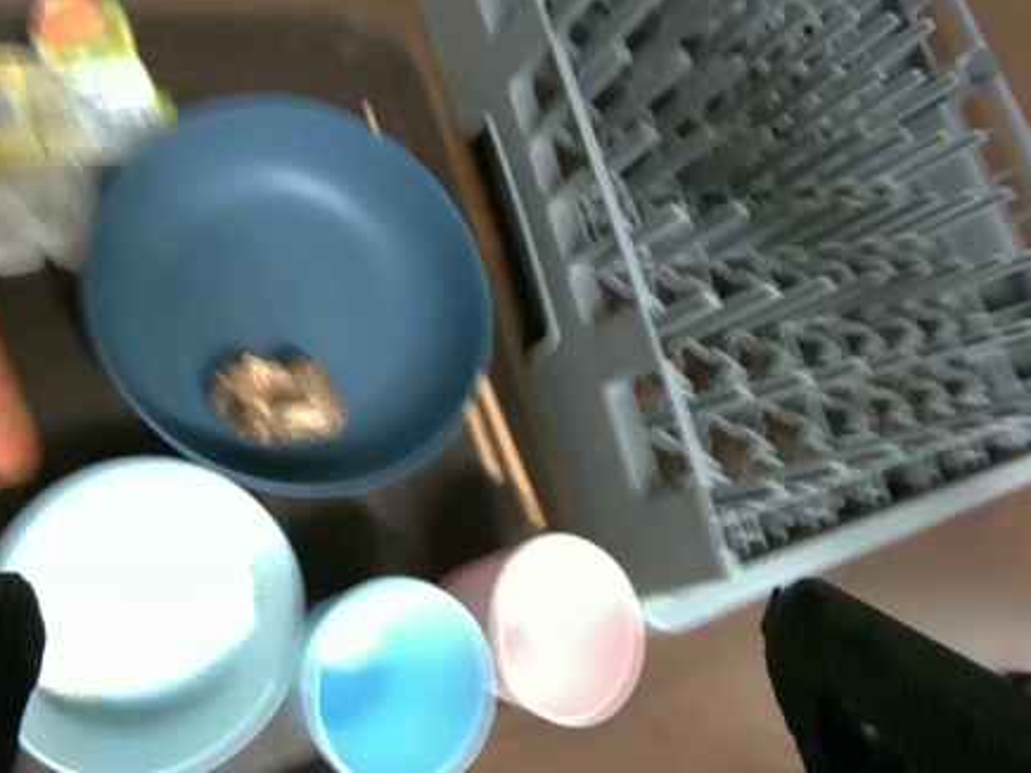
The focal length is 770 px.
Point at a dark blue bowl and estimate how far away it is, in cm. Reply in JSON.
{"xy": [280, 243], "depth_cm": 42.1}
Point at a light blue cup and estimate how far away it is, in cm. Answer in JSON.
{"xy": [396, 667], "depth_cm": 34.0}
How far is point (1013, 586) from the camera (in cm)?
60.5
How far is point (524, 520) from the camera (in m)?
0.434
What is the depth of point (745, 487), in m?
0.494
